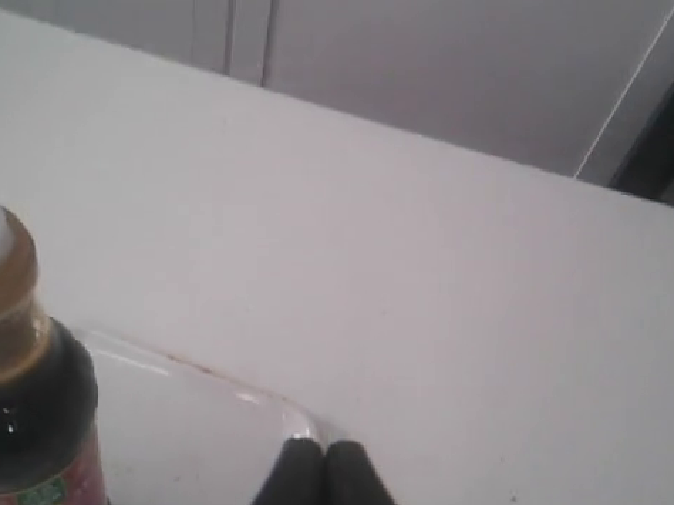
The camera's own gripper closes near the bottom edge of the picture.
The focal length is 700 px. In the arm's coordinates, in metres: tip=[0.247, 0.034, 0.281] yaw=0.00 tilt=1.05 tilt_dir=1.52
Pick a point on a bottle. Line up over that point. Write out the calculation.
Bottle: at (6, 426)
Where the gripper would land: below the picture
Error right in the picture ≈ -0.095 m
Error up in the picture ≈ 0.071 m
Picture right, in the arm's axes = (cos(yaw), sin(yaw)) = (cos(0.00), sin(0.00)) = (1.000, 0.000)
Picture up, in the arm's axes = (-sin(yaw), cos(yaw)) = (0.000, 1.000)
Move = error right · picture right + error up · picture up = -0.095 · (1.000, 0.000) + 0.071 · (0.000, 1.000) = (-0.095, 0.071) m
New position = tip + move = (0.247, 0.034) + (-0.095, 0.071) = (0.152, 0.105) m
Length of the move = √((-0.095)² + 0.071²) = 0.119 m
Already lined up (within 0.02 m)? 0.119 ≥ 0.02, so no
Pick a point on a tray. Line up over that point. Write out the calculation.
Tray: at (177, 411)
Where the gripper would land: below the picture
Error right in the picture ≈ -0.058 m
Error up in the picture ≈ 0.182 m
Picture right, in the arm's axes = (cos(yaw), sin(yaw)) = (cos(0.00), sin(0.00)) = (1.000, 0.000)
Picture up, in the arm's axes = (-sin(yaw), cos(yaw)) = (0.000, 1.000)
Move = error right · picture right + error up · picture up = -0.058 · (1.000, 0.000) + 0.182 · (0.000, 1.000) = (-0.058, 0.182) m
New position = tip + move = (0.247, 0.034) + (-0.058, 0.182) = (0.189, 0.216) m
Length of the move = √((-0.058)² + 0.182²) = 0.191 m
Already lined up (within 0.02 m)? 0.191 ≥ 0.02, so no
